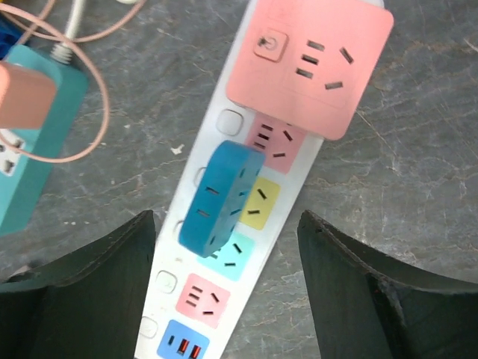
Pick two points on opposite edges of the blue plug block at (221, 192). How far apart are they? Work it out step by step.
Real size ≈ 6.2 cm
Opposite edges: (195, 253), (243, 144)
Size in the image = √((243 − 195)² + (253 − 144)²) = 119 px
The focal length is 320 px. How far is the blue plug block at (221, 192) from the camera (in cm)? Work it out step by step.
Distance from the camera = focal length × real size ÷ size in the image = 320 × 6.2 ÷ 119 = 16.7 cm
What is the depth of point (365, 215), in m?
0.233
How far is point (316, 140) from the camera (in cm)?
20.5
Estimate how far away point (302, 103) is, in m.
0.147
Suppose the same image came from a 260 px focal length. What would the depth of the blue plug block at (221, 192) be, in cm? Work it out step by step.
Distance from the camera = focal length × real size ÷ size in the image = 260 × 6.2 ÷ 119 = 13.5 cm
